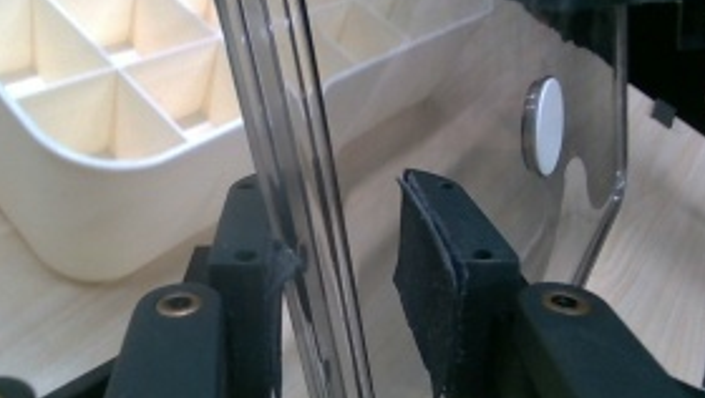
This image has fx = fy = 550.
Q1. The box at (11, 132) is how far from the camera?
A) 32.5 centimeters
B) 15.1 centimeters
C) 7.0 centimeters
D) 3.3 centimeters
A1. B

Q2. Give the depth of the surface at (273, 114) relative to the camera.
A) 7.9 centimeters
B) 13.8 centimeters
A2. A

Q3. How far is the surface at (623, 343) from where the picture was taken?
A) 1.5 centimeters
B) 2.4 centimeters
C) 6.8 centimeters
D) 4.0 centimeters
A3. C

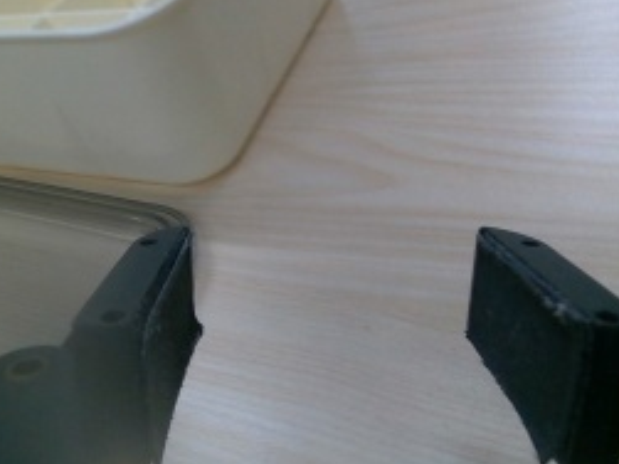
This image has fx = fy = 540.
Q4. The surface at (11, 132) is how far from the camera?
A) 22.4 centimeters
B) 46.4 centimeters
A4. A

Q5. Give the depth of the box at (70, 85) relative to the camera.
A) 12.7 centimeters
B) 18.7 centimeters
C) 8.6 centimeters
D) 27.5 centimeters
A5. B

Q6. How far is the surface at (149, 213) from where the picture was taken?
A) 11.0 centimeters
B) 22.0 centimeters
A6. B

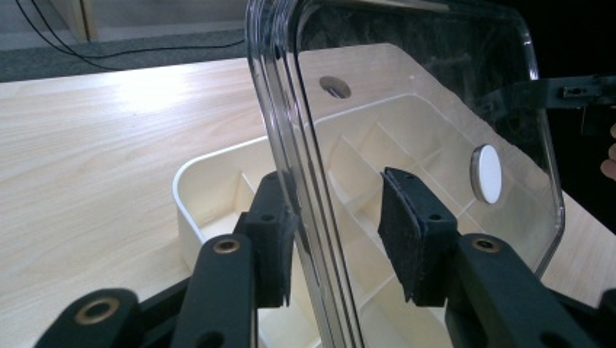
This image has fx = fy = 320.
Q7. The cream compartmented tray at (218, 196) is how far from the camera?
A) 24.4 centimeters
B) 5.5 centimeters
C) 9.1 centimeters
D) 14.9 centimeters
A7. A

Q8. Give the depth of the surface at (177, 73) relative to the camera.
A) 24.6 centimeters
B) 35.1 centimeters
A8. B

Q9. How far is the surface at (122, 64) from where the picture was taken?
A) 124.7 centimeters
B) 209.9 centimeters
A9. A

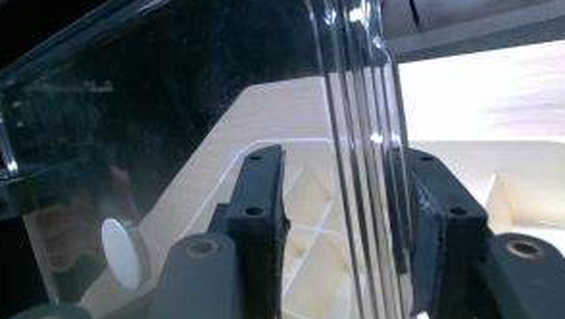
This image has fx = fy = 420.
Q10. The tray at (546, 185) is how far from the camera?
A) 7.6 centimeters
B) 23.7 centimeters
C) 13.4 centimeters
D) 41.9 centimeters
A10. B

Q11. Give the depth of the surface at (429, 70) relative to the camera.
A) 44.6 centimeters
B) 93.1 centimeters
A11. A

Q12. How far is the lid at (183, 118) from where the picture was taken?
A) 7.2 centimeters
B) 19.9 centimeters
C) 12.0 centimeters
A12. B

